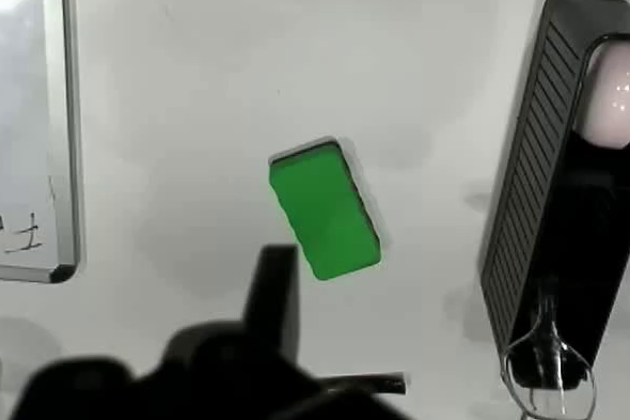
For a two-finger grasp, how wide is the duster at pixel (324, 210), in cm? 6
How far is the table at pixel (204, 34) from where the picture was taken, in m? 0.53
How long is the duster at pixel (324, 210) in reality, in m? 0.11
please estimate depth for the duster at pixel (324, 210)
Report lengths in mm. 582
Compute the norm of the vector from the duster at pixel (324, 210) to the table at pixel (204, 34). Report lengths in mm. 152
